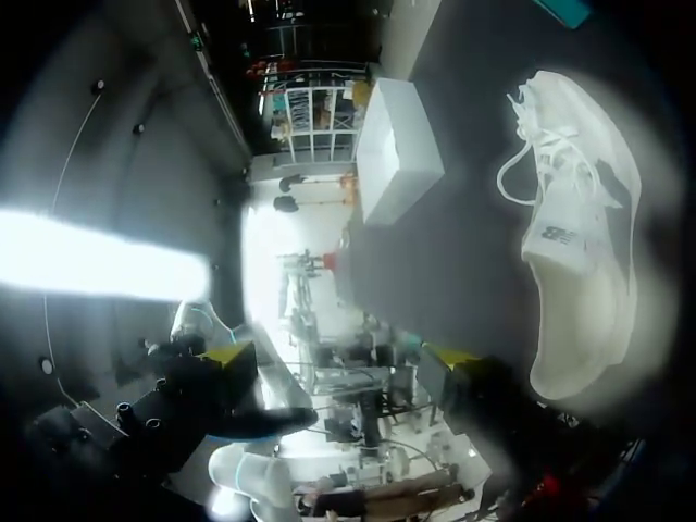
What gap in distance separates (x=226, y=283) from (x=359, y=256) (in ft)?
13.909

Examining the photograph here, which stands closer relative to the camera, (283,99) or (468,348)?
(468,348)

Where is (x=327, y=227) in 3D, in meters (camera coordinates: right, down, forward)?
(-0.262, -0.759, 4.824)

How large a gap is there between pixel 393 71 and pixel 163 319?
4.558 metres

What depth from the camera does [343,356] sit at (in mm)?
3902

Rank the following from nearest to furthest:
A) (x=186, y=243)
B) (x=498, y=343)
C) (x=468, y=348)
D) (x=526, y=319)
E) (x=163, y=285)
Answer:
1. (x=526, y=319)
2. (x=498, y=343)
3. (x=468, y=348)
4. (x=163, y=285)
5. (x=186, y=243)

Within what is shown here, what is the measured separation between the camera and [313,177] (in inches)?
191.69

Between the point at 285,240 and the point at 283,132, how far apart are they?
2.256m

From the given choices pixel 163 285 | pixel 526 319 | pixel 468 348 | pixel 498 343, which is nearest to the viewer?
pixel 526 319

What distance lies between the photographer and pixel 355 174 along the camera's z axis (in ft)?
16.066

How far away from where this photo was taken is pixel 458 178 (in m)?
0.358

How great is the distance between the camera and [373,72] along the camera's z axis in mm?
2380

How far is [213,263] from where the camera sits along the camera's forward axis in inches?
167.71

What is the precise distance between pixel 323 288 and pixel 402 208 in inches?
157.52

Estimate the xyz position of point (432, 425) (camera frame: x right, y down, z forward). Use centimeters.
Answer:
(95.6, 168.3, 180.6)

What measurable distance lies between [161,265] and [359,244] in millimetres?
2589

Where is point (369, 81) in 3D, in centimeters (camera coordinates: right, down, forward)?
(41.2, -259.7, 248.7)

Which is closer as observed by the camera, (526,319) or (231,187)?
(526,319)

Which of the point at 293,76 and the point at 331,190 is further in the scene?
the point at 331,190

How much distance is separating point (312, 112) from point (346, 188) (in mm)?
1951

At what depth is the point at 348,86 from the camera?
8.650ft

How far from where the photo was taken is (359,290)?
155.8 cm

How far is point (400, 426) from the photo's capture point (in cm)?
269.7
